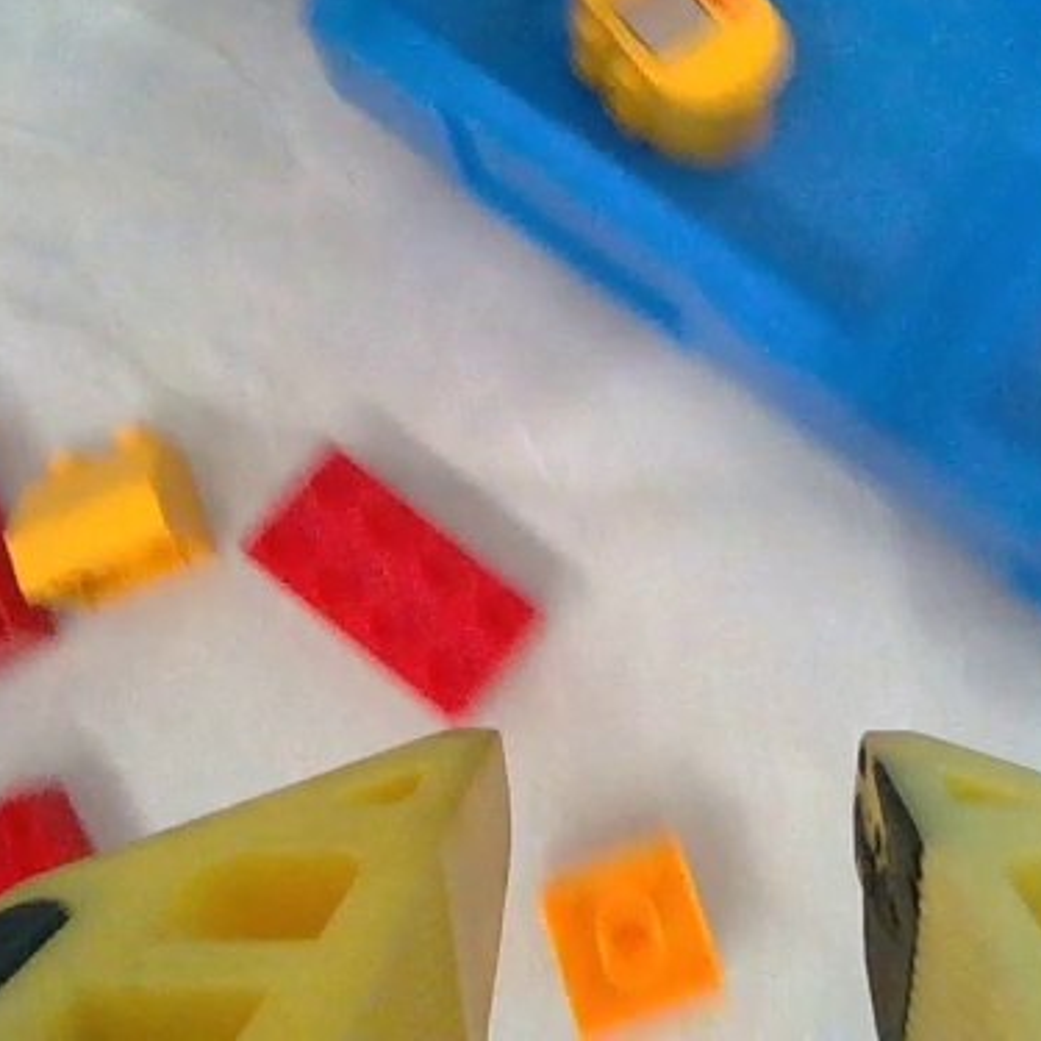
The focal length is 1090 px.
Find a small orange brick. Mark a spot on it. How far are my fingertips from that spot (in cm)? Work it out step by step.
Where the fingertips would meet: at (684, 789), depth ~ 9.3 cm
Small orange brick: at (631, 928), depth ~ 22.4 cm
Forward = object depth - fingertip depth = 22.4 - 9.3 = 13.1 cm
Right of the fingertips ~ -0.9 cm
Down from the fingertips ~ 7.9 cm
Total distance = sqrt(forward**2 + right**2 + down**2) = sqrt(13.1**2 + (-0.9)**2 + 7.9**2) = 15.3 cm
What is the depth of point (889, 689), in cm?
26.0
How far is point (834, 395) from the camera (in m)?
0.225
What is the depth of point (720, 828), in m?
0.249
